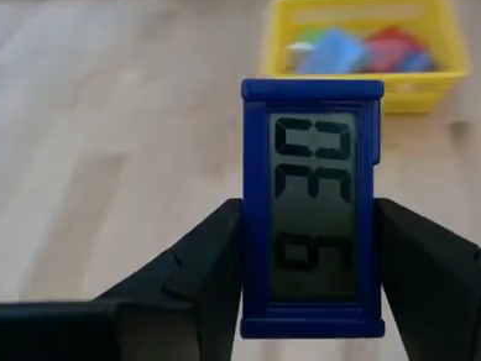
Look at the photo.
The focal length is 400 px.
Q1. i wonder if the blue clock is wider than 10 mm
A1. Yes.

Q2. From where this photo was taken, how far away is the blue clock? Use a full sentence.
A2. From the lens, the blue clock is about 98 mm away.

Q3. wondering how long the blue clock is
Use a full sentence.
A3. The longest visible dimension of the blue clock is 61 mm.

